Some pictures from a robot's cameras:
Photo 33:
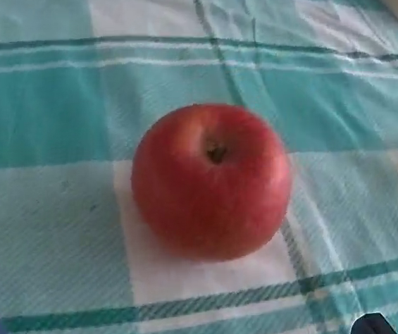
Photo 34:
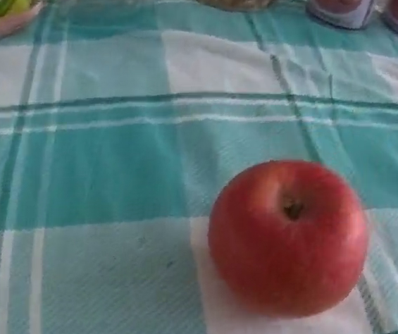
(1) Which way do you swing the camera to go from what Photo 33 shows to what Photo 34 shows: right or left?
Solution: left
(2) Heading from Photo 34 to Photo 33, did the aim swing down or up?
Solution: down
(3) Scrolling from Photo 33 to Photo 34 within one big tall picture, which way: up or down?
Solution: up
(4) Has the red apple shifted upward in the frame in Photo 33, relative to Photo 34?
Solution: yes
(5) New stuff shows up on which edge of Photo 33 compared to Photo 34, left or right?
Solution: right
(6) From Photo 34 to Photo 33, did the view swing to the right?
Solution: yes
